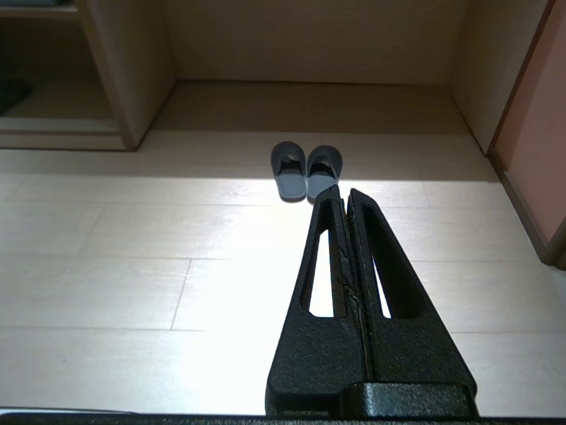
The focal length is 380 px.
Query: Less than 3 feet between the lens and the spot at pixel (258,99)? True or false?
Result: false
Query: I'd like to know which is nearer the camera: the spot at pixel (508,228) or the spot at pixel (331,64).
Result: spot at pixel (508,228)
Query: Does the camera see the spot at pixel (417,46) from a shorter distance than the spot at pixel (497,337)? True or false?
Result: false
Query: Please estimate how far the spot at pixel (331,64) lies from the spot at pixel (258,99). Measure in feet. Leave out the unit.
Result: 1.1
